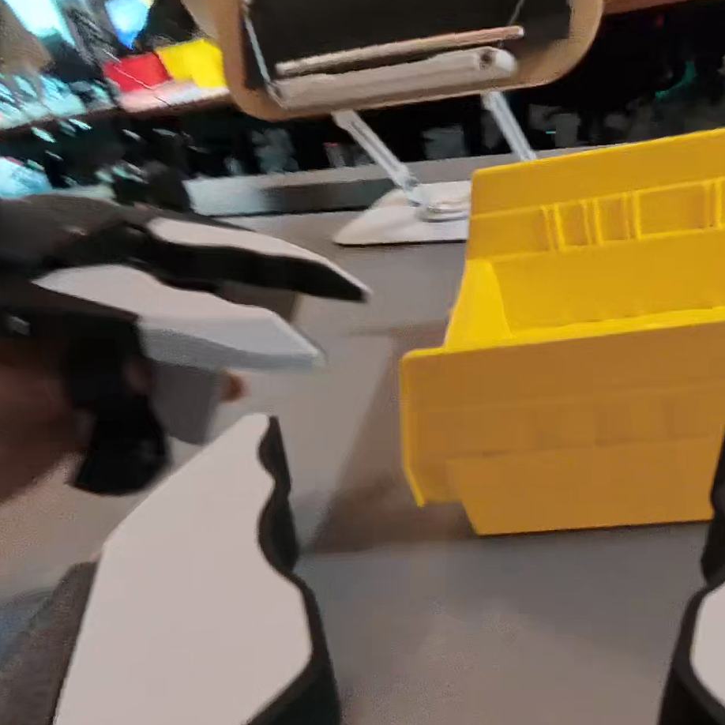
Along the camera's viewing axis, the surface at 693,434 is 20.6 cm out.
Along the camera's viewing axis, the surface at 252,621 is 7.9 cm out.
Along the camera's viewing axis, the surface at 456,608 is 24.2 cm out.
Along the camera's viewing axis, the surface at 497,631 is 22.6 cm out.
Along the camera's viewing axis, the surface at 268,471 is 11.0 cm out.
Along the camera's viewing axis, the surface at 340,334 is 49.5 cm out.
